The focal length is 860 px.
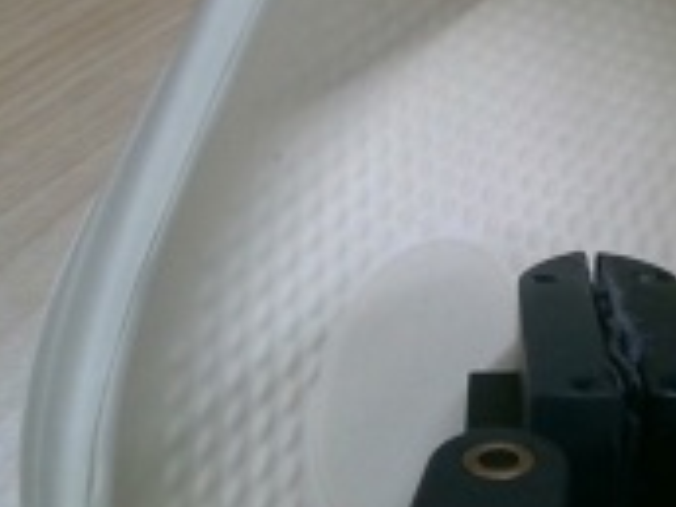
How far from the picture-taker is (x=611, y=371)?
0.08 metres

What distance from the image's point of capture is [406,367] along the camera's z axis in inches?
5.09

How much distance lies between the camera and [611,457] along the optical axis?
0.08m

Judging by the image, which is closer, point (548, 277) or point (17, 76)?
point (548, 277)

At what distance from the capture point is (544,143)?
0.15 m

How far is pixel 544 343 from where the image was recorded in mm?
89

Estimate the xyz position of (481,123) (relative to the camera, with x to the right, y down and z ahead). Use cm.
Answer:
(2.6, -2.3, 15.3)

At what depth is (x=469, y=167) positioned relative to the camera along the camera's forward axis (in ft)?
0.49

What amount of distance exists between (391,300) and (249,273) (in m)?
0.02

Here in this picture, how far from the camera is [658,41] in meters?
0.16

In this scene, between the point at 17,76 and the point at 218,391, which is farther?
the point at 17,76

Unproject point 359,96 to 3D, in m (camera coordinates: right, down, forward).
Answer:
(0.004, -0.026, 0.148)

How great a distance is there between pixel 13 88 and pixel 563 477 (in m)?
0.12

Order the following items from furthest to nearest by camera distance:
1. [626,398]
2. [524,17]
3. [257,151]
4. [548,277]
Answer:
[524,17] > [257,151] > [548,277] > [626,398]

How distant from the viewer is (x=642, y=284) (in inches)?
3.99

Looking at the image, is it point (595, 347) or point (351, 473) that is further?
point (351, 473)

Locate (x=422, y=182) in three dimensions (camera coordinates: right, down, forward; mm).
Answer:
(15, -12, 145)

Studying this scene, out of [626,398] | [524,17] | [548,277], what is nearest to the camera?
[626,398]

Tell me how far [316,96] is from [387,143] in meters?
0.01

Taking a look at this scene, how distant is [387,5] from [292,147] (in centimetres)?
3.3

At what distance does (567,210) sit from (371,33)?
0.04m

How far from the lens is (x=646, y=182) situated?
0.15m

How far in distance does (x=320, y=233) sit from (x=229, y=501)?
0.142ft
